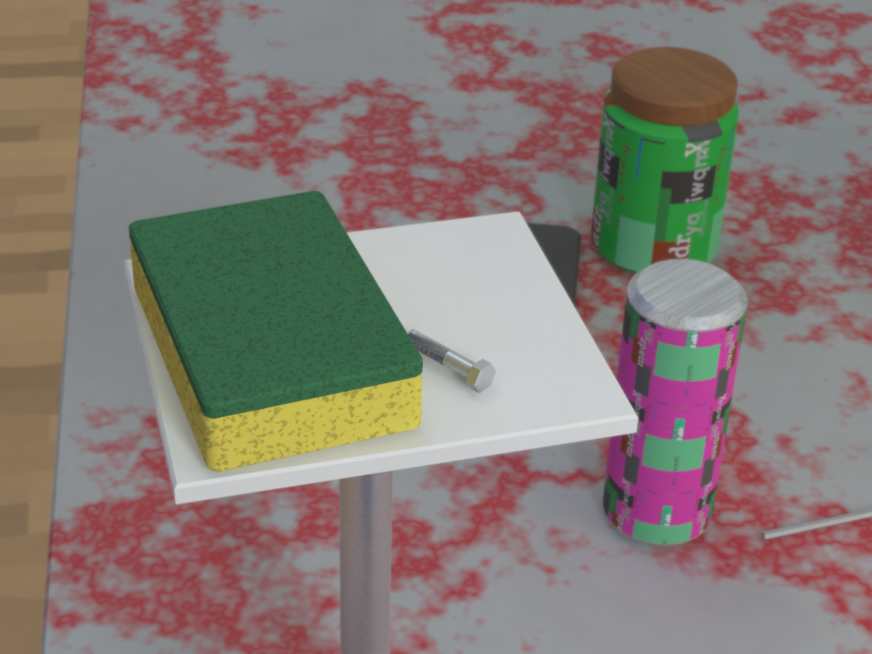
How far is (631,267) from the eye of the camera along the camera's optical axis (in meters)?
0.99

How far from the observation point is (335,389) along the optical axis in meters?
0.52

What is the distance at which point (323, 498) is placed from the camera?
0.83 metres

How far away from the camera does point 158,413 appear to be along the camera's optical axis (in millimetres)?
542

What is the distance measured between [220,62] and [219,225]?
64.0 centimetres

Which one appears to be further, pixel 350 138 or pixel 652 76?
pixel 350 138

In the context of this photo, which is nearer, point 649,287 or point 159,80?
point 649,287

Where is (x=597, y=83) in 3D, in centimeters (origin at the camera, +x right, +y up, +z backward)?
(11.3, 16.9, -118.7)

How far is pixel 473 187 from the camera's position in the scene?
1071 mm

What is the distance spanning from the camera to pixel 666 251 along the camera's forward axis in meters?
0.98

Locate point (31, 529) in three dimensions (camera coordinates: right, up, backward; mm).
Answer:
(-460, -230, -1938)

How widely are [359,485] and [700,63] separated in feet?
1.47

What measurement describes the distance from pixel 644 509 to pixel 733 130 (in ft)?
0.85

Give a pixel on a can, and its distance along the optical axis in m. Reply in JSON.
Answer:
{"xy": [673, 399], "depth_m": 0.755}

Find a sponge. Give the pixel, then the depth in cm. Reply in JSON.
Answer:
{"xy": [273, 330], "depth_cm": 53.2}

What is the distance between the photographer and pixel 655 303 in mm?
740

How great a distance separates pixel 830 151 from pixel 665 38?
183 mm

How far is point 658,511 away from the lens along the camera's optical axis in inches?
31.26

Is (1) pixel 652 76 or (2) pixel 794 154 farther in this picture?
(2) pixel 794 154
